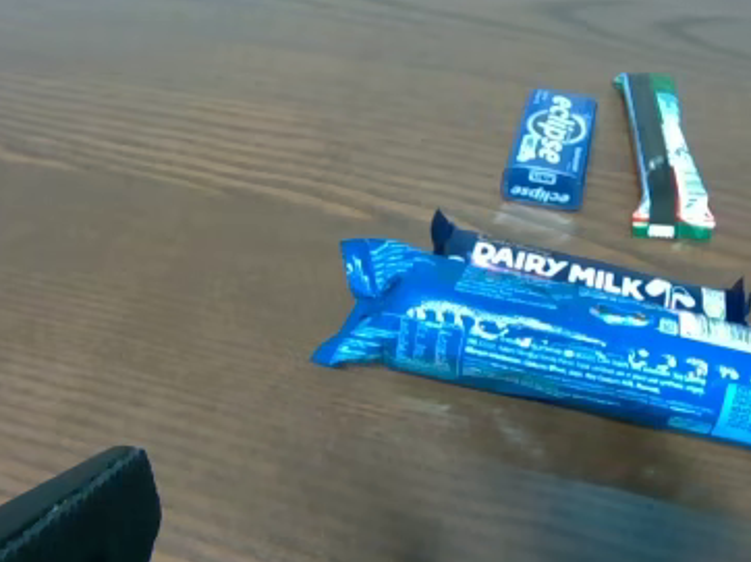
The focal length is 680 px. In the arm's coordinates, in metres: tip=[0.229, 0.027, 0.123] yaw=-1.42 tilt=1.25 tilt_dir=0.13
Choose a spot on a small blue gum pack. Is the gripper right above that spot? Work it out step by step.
Small blue gum pack: at (548, 144)
Going straight down, the gripper lands: below the image
Gap right in the image ≈ 0.053 m
Gap up in the image ≈ 0.240 m
Image right, in the arm's axes = (cos(yaw), sin(yaw)) = (cos(-1.42), sin(-1.42)) = (0.150, -0.989)
Image up, in the arm's axes = (-sin(yaw), cos(yaw)) = (0.989, 0.150)
Move = gap right × image right + gap up × image up = 0.053 × (0.150, -0.989) + 0.240 × (0.989, 0.150) = (0.245, -0.016) m
Goal = tip + move = (0.229, 0.027) + (0.245, -0.016) = (0.474, 0.011) m
Distance to move = √(0.245² + (-0.016)²) = 0.246 m
Lined up (within 0.02 m)? 0.246 ≥ 0.02, so no
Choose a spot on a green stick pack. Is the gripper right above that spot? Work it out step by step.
Green stick pack: at (662, 154)
Going straight down, the gripper lands: below the image
Gap right in the image ≈ 0.112 m
Gap up in the image ≈ 0.238 m
Image right, in the arm's axes = (cos(yaw), sin(yaw)) = (cos(-1.42), sin(-1.42)) = (0.150, -0.989)
Image up, in the arm's axes = (-sin(yaw), cos(yaw)) = (0.989, 0.150)
Move = gap right × image right + gap up × image up = 0.112 × (0.150, -0.989) + 0.238 × (0.989, 0.150) = (0.252, -0.075) m
Goal = tip + move = (0.229, 0.027) + (0.252, -0.075) = (0.481, -0.048) m
Distance to move = √(0.252² + (-0.075)²) = 0.263 m
Lined up (within 0.02 m)? 0.263 ≥ 0.02, so no
